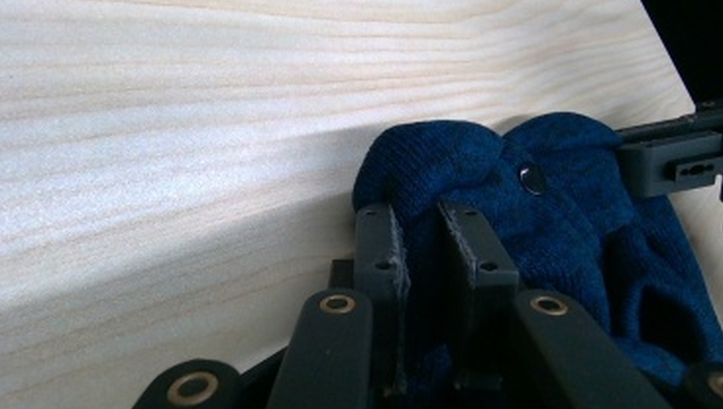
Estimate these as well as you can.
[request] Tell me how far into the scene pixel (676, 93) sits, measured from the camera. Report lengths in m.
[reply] 0.332
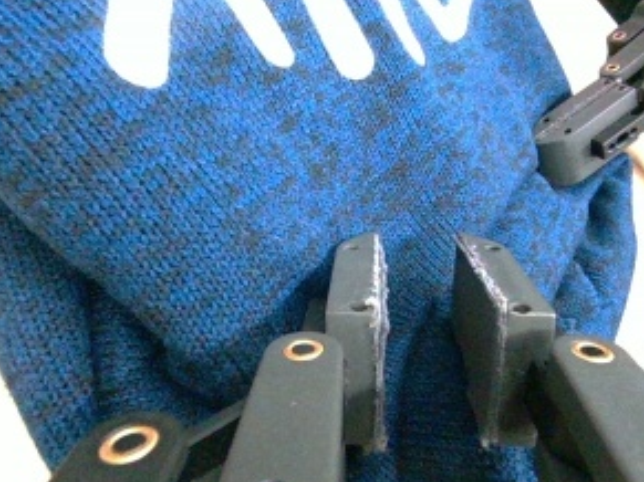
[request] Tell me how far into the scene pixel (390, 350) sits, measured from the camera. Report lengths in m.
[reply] 0.103
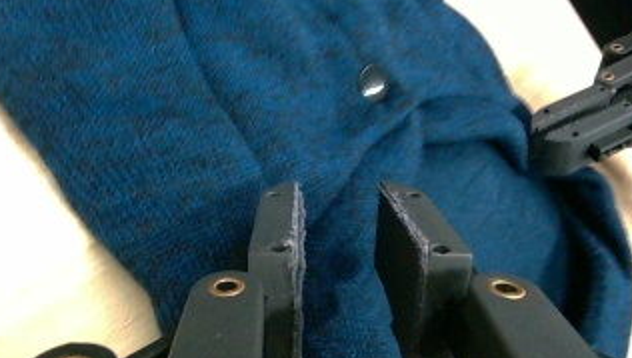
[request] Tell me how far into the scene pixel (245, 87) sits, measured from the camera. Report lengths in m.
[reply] 0.120
